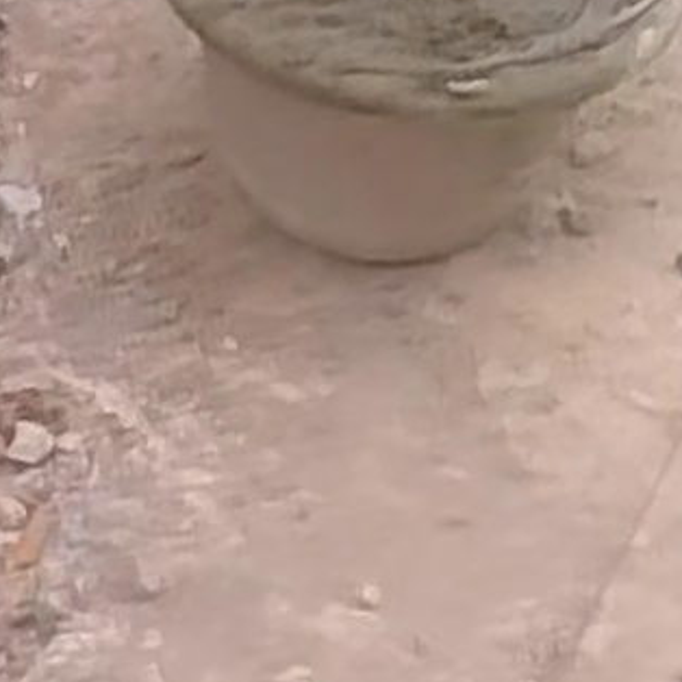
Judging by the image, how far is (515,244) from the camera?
82.8 cm

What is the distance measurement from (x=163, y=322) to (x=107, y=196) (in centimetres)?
8.6

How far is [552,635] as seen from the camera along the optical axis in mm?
708

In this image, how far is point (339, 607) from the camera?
0.70m

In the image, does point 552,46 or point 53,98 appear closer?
point 552,46

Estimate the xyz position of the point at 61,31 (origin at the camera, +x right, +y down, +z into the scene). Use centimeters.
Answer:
(-15.9, -17.6, 89.6)

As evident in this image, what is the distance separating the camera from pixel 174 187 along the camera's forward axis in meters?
0.84

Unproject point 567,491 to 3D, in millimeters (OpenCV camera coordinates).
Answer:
(106, 70, 753)

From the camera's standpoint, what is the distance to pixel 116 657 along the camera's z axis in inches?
27.06

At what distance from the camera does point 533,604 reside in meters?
0.72

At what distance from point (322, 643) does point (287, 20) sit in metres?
0.27

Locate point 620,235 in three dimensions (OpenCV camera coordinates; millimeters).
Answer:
(147, -56, 847)

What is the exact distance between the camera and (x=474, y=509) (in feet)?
2.44

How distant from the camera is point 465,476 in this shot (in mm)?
753

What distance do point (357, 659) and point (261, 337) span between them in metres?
0.18

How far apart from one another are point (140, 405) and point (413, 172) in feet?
0.56

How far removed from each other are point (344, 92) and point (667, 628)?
275 mm

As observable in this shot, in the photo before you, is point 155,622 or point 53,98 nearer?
point 155,622

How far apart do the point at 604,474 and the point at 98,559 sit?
0.24 metres

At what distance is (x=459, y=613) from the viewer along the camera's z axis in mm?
710
